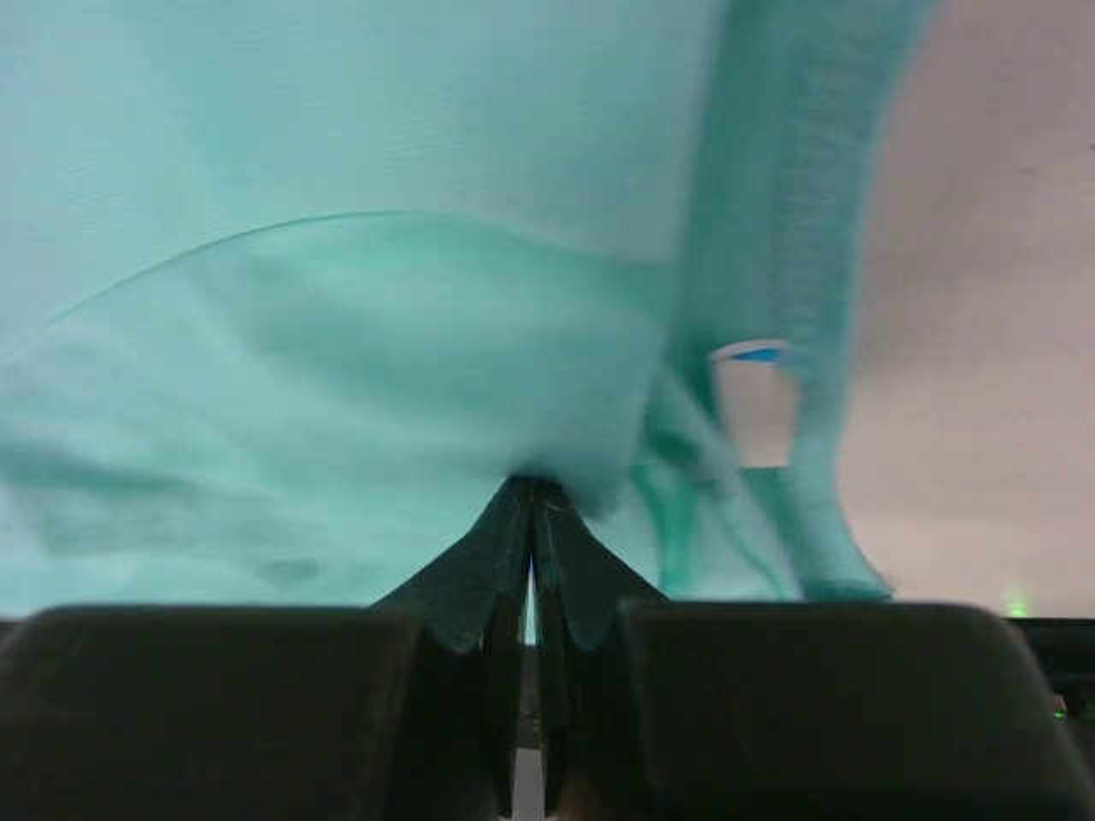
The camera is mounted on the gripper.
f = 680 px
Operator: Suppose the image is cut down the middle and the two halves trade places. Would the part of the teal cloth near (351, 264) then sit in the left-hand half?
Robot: no
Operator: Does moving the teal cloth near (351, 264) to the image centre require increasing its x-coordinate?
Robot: yes
